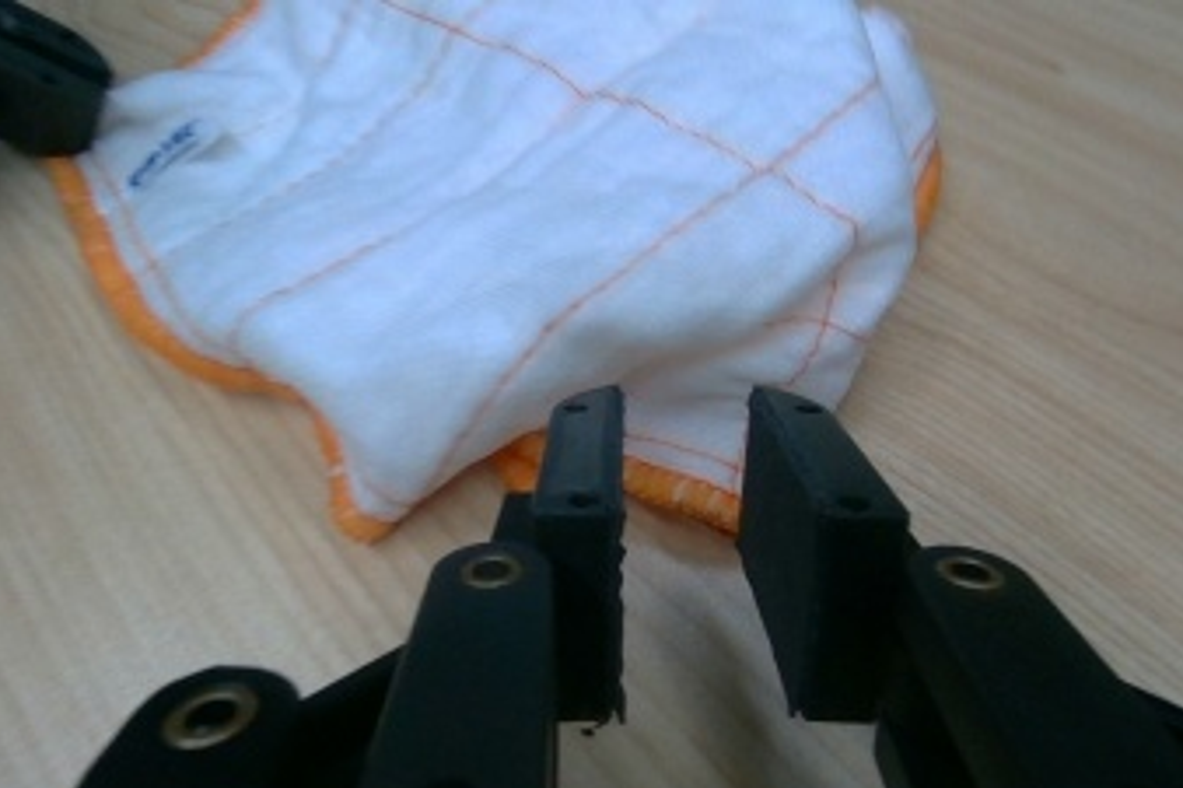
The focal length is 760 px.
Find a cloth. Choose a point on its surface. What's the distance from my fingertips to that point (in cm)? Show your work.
Where the fingertips would meet: at (668, 464), depth ≈ 11.2 cm
Cloth: at (446, 211), depth ≈ 14.6 cm
Ahead = object depth - fingertip depth = 14.6 - 11.2 = 3.4 cm
Right of the fingertips ≈ -4.0 cm
Down from the fingertips ≈ -4.6 cm
Straight-line distance = √(ahead² + right² + down²) = √(3.4² + (-4.0)² + (-4.6)²) = 7.0 cm
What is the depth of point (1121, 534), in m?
0.132
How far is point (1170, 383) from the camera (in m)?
0.149
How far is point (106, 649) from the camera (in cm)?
12.5
